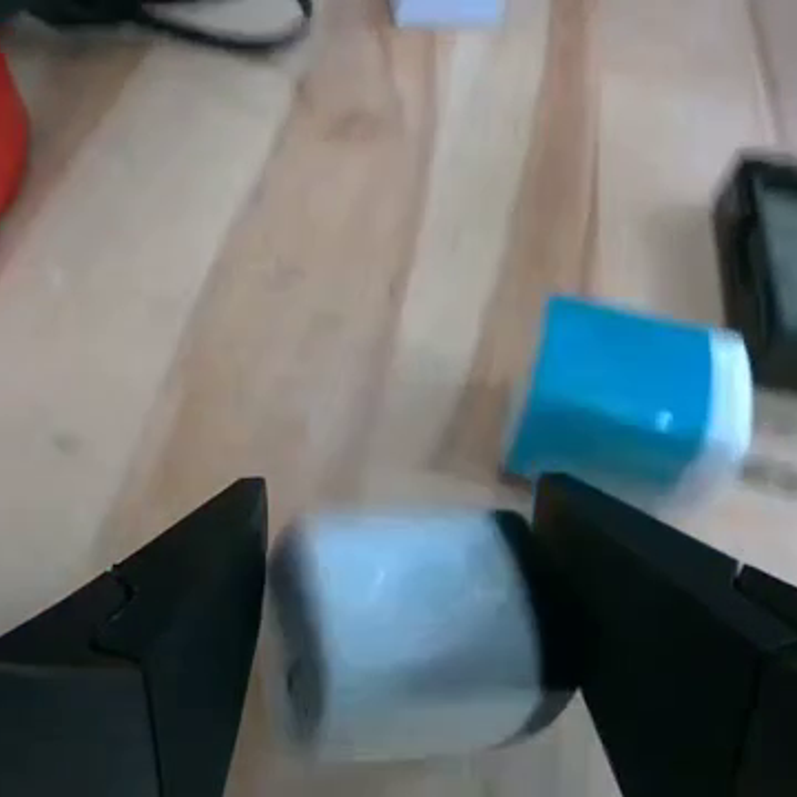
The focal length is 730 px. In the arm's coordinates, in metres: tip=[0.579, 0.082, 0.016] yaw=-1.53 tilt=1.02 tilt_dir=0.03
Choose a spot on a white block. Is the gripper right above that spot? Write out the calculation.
White block: pixel (410, 632)
Going straight down, the gripper lands at: (423, 516)
Gap right in the image ≈ -0.004 m
Gap up in the image ≈ -0.021 m
Image right, in the arm's axes = (cos(yaw), sin(yaw)) = (cos(-1.53), sin(-1.53)) = (0.041, -0.999)
Image up, in the arm's axes = (-sin(yaw), cos(yaw)) = (0.999, 0.041)
Move = gap right × image right + gap up × image up = -0.004 × (0.041, -0.999) + (-0.021) × (0.999, 0.041) = (-0.021, 0.003) m
Target = tip + move = (0.579, 0.082) + (-0.021, 0.003) = (0.558, 0.085) m
Distance to move = √((-0.021)² + 0.003²) = 0.021 m
Lined up (within 0.02 m)? 0.021 ≥ 0.02, so no
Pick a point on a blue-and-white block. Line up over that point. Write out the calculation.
Blue-and-white block: pixel (632, 404)
Going straight down, the gripper lands at: (423, 516)
Gap right in the image ≈ 0.034 m
Gap up in the image ≈ 0.018 m
Image right, in the arm's axes = (cos(yaw), sin(yaw)) = (cos(-1.53), sin(-1.53)) = (0.041, -0.999)
Image up, in the arm's axes = (-sin(yaw), cos(yaw)) = (0.999, 0.041)
Move = gap right × image right + gap up × image up = 0.034 × (0.041, -0.999) + 0.018 × (0.999, 0.041) = (0.019, -0.033) m
Target = tip + move = (0.579, 0.082) + (0.019, -0.033) = (0.598, 0.049) m
Distance to move = √(0.019² + (-0.033)²) = 0.038 m
Lined up before moving (within 0.02 m)? 0.038 ≥ 0.02, so no
